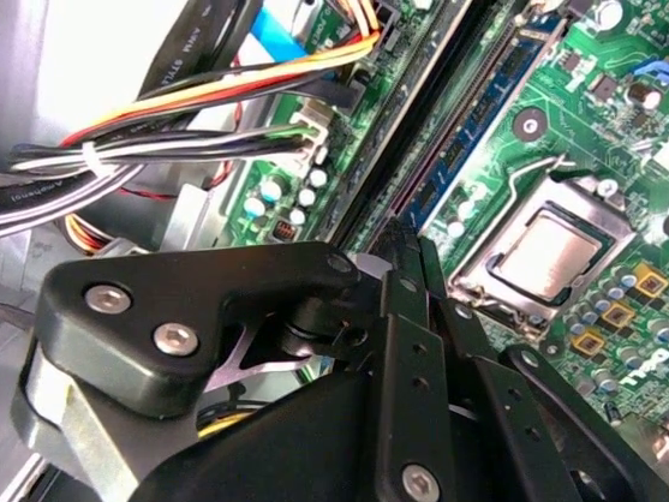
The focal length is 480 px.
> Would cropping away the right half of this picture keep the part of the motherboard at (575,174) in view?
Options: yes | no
no
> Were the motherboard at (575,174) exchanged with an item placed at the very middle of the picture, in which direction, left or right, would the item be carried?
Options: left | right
right
